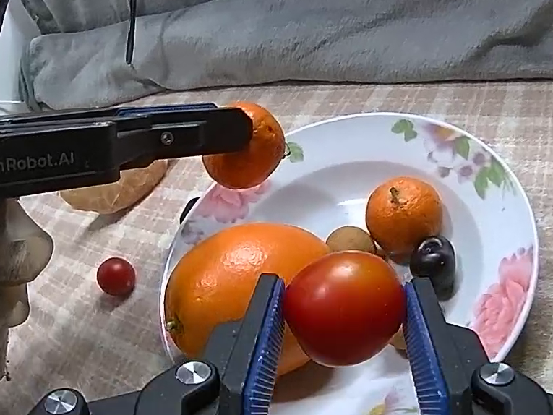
- Please work out how wide the red tomato at <345, 301> is.
- about 3.2 centimeters
- What's the camera depth reading for the red tomato at <345, 301>?
- about 11.0 centimeters
- How much distance separates the camera from the flowered plate?
- about 25.1 centimeters
